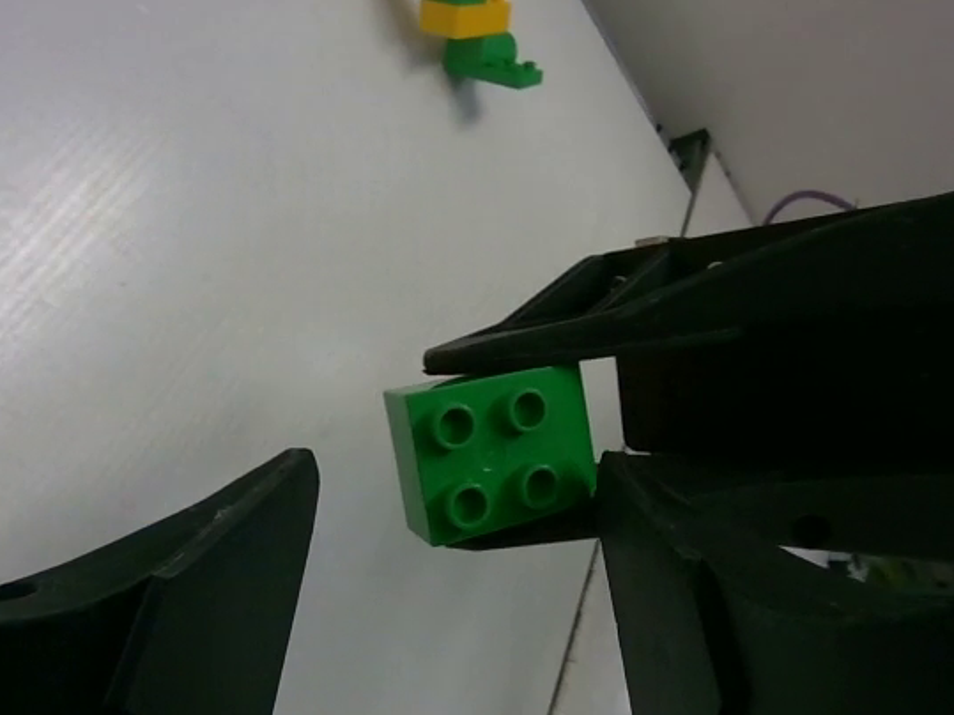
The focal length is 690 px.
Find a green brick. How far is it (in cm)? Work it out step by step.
Pixel: (494, 450)
Edges: (398, 470), (590, 438)
Size in the image = √((590 − 398)² + (470 − 438)²) = 195 px
Physical size ≈ 4.2 cm
Distance = focal length × physical size / size in the image = 690 × 4.2 / 195 = 14.9 cm
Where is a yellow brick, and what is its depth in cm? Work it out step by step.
Pixel: (443, 20)
Edges: (420, 22), (509, 13)
Size in the image = √((509 − 420)² + (22 − 13)²) = 89 px
Physical size ≈ 6.2 cm
Distance = focal length × physical size / size in the image = 690 × 6.2 / 89 = 48.1 cm
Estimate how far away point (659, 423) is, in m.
0.204
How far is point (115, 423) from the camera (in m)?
0.296
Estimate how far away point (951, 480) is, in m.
0.144
